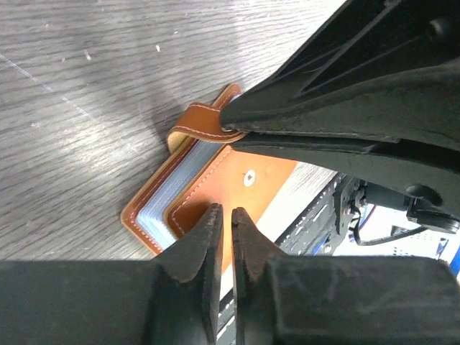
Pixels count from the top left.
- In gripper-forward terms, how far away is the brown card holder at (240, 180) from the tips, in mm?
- 17 millimeters.
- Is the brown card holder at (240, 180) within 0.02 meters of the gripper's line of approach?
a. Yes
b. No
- a
